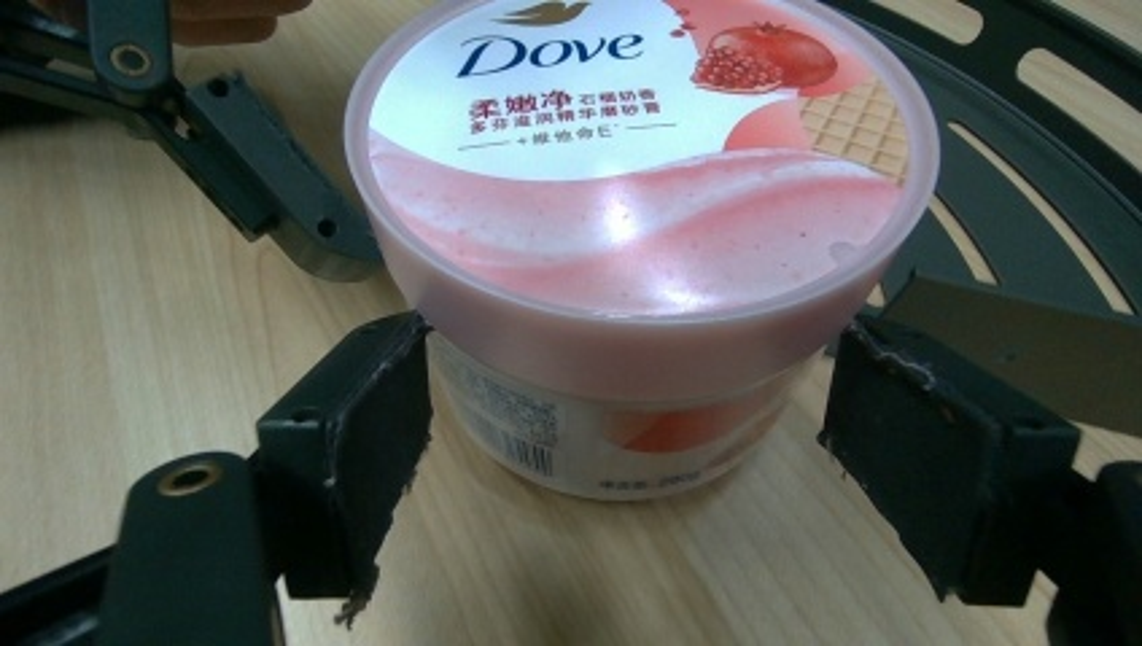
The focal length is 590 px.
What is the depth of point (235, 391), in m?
0.153
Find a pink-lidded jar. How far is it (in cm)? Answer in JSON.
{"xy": [645, 165], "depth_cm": 7.8}
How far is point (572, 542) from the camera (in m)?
0.136
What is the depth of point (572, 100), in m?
0.085
